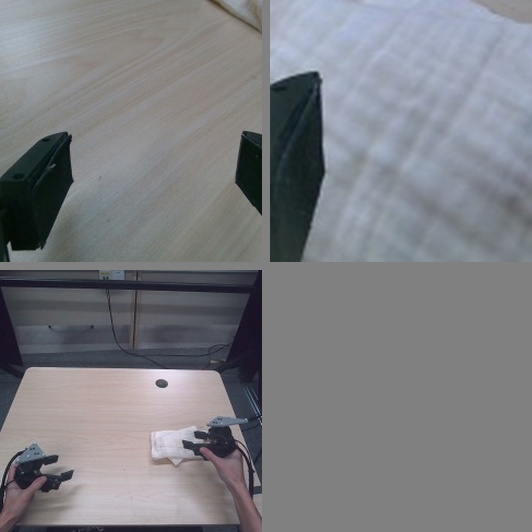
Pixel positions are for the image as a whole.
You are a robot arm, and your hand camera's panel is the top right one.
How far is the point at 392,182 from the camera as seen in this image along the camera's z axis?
0.456 ft

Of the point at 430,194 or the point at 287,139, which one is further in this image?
the point at 430,194

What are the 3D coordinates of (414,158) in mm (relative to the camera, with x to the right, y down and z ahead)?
(4, 7, 139)

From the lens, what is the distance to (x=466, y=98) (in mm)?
141

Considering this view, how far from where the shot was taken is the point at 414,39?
0.485 feet

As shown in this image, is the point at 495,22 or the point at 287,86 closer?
the point at 287,86

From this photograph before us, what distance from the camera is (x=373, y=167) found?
141mm

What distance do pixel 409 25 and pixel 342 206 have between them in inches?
2.16

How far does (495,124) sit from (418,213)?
3.1 cm

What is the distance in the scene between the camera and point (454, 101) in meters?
0.14

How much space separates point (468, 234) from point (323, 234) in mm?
39

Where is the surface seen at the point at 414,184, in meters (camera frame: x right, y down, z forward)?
(0.004, 0.014, 0.138)

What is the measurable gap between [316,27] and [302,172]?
0.08m

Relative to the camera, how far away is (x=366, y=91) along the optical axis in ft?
0.47

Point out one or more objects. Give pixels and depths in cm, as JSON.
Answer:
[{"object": "cloth", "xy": [442, 160], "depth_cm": 13.8}]

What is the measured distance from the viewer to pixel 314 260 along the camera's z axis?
14.5 cm

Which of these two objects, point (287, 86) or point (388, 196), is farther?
point (388, 196)

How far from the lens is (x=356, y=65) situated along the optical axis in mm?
147
